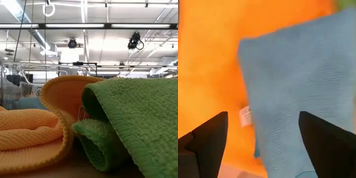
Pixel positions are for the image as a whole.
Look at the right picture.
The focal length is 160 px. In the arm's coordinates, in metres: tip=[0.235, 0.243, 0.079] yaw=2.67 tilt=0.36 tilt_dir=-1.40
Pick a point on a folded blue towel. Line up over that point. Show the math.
Folded blue towel: pixel (301, 84)
Going straight down, the gripper lands at: (272, 106)
Offset right in the picture ~ 0.028 m
Offset up in the picture ~ 0.021 m
Picture right, in the arm's axes = (cos(yaw), sin(yaw)) = (cos(2.67), sin(2.67)) = (-0.891, 0.454)
Picture up, in the arm's axes = (-sin(yaw), cos(yaw)) = (-0.454, -0.891)
Move = offset right * picture right + offset up * picture up = 0.028 * (-0.891, 0.454) + 0.021 * (-0.454, -0.891) = (-0.034, -0.006) m
Goal = tip + move = (0.235, 0.243) + (-0.034, -0.006) = (0.201, 0.237) m
Length of the move = sqrt((-0.034)**2 + (-0.006)**2) = 0.035 m
Lined up to begin with (within 0.02 m)? 0.035 >= 0.02, so no
